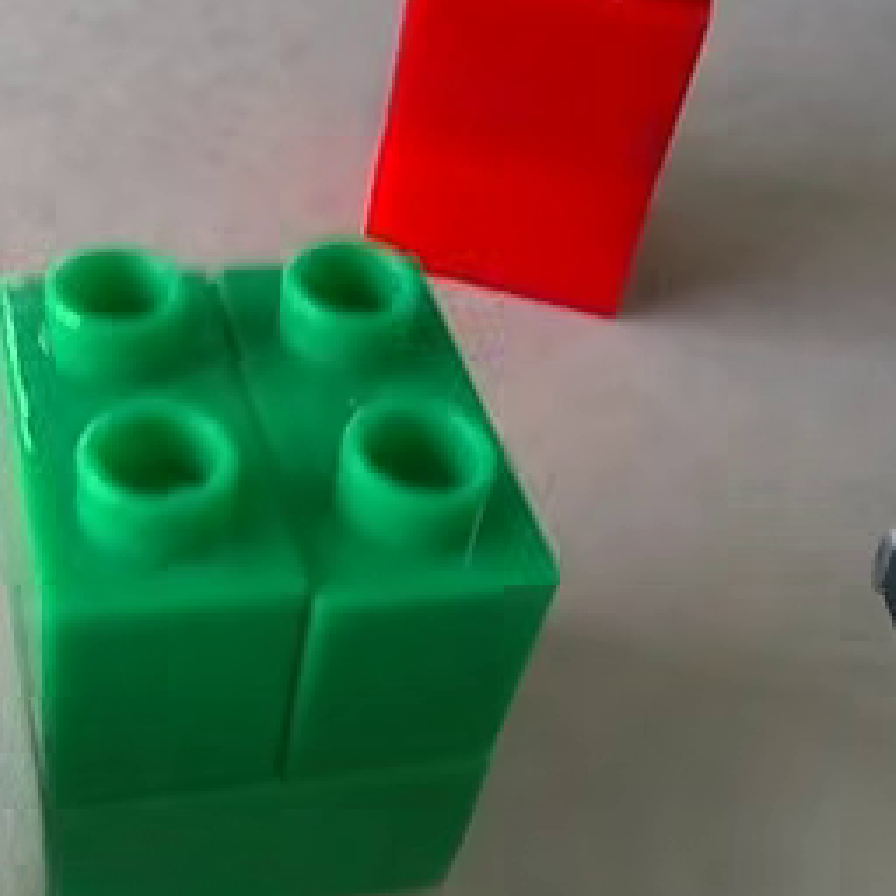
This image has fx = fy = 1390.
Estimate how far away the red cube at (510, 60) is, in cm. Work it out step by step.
Real size ≈ 3.0 cm
Edges: (404, 35), (679, 102)
Apparent size = √((679 - 404)² + (102 - 35)²) = 283 px
Distance = focal length · real size / apparent size = 1390 · 3.0 / 283 = 14.7 cm
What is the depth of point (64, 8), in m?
0.202
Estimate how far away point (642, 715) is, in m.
0.115
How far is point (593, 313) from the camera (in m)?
0.162
